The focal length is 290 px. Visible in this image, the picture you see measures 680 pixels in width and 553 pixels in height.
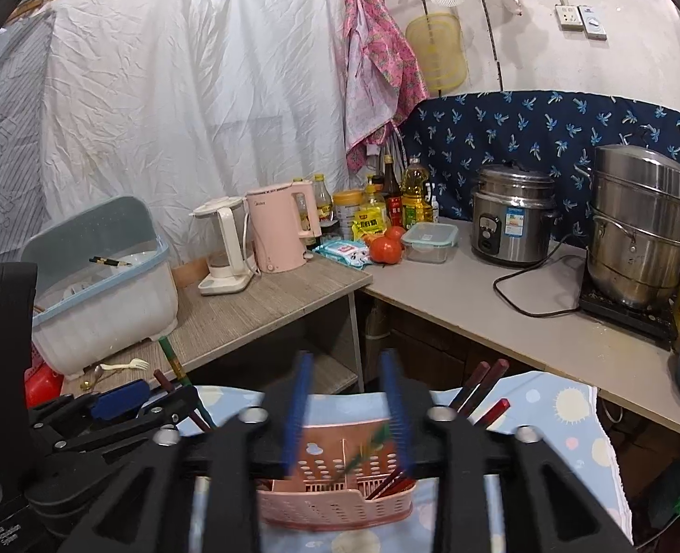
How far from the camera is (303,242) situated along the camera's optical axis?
0.819 meters

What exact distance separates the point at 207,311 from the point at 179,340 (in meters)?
0.113

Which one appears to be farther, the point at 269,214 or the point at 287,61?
the point at 287,61

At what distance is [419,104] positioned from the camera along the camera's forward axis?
3.337ft

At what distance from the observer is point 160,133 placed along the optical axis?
61.6cm

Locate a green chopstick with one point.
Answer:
(368, 447)

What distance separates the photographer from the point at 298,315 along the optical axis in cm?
60.8

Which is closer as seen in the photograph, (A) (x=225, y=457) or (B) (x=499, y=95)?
(A) (x=225, y=457)

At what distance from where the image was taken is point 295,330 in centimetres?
107.1

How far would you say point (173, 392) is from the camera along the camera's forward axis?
151 millimetres

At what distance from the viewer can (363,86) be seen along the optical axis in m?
0.963

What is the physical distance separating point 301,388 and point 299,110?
1.018 meters

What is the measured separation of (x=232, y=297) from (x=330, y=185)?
57.2 cm

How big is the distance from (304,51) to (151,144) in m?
0.626

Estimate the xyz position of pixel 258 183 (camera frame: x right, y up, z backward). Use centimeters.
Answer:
(-26.7, 30.3, -89.3)

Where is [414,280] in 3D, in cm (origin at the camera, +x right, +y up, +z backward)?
(18.7, -0.9, -71.9)

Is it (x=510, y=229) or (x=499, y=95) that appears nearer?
(x=510, y=229)

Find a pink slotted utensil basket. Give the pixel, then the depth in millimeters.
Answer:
(335,494), 180 millimeters

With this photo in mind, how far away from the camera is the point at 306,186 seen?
0.733 metres
